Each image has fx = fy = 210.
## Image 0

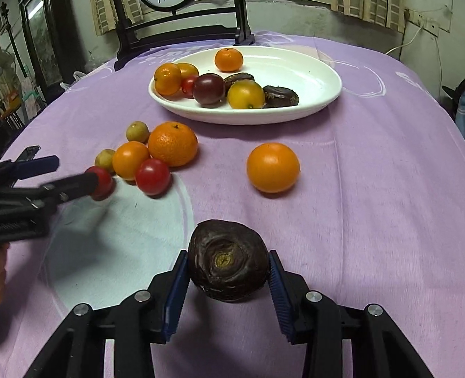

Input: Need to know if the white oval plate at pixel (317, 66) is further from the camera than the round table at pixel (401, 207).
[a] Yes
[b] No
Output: [a]
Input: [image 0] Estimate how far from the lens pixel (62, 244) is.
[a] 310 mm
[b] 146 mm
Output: [b]
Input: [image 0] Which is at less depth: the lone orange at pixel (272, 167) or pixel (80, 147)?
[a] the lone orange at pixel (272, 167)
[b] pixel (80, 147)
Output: [a]
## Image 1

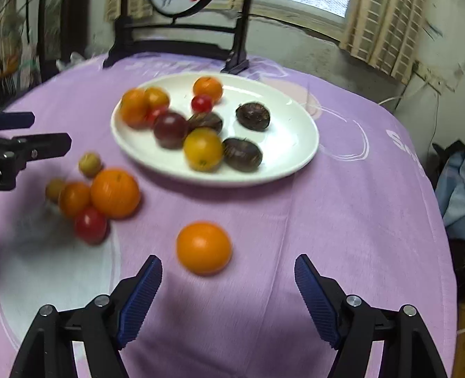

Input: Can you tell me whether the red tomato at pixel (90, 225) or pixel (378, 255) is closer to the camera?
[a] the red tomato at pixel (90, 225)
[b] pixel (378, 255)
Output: [a]
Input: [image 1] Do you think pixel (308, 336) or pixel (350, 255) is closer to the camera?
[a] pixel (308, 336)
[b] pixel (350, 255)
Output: [a]
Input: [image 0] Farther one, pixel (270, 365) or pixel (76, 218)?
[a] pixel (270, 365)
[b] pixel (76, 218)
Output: [b]
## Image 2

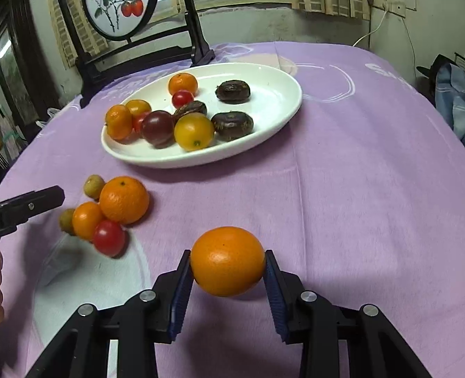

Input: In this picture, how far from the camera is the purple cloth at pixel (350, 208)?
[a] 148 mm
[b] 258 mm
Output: [a]
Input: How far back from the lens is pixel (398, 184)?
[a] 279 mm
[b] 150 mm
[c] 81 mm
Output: [b]
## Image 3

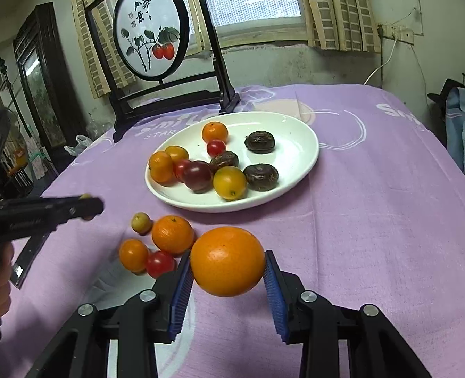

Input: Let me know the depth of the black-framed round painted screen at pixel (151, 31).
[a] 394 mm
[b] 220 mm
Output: [a]
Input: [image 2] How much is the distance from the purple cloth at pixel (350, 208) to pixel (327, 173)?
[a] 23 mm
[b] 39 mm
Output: [b]
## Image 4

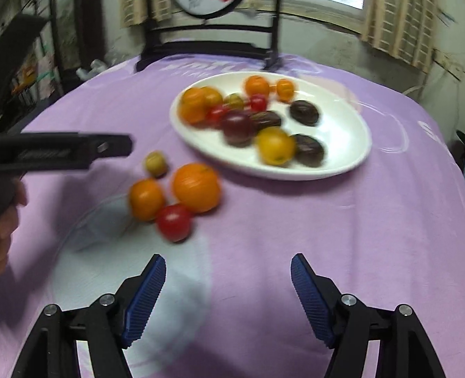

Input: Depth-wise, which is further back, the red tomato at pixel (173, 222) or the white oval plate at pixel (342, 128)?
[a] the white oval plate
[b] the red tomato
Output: [a]
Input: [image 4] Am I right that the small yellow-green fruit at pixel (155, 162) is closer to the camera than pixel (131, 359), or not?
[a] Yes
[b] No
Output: [b]
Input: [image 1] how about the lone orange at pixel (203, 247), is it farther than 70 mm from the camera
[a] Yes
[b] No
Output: [a]
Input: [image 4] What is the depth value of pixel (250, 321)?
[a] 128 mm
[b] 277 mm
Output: [a]
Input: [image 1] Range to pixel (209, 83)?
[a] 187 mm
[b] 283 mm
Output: [b]
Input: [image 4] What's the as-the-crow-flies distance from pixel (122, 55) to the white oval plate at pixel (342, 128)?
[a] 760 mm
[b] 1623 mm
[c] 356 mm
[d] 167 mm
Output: [b]
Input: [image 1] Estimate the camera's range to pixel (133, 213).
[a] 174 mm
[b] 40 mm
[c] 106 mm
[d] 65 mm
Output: [a]
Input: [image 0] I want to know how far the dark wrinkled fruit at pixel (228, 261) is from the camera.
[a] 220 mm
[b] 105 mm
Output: [b]
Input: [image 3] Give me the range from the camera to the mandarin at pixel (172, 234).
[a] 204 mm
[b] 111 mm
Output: [a]
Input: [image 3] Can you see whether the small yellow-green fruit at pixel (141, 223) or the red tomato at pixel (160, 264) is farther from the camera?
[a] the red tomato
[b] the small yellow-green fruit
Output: [b]
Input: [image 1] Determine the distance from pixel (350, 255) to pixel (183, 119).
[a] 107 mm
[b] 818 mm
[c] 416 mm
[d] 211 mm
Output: [d]
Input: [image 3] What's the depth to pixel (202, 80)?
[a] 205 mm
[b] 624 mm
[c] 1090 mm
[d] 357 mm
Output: [c]
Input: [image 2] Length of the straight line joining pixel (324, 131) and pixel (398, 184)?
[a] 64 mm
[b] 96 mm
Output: [b]
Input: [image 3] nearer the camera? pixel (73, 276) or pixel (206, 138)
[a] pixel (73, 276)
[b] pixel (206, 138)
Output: [a]
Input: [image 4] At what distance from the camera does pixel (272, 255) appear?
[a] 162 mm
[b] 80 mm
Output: [a]
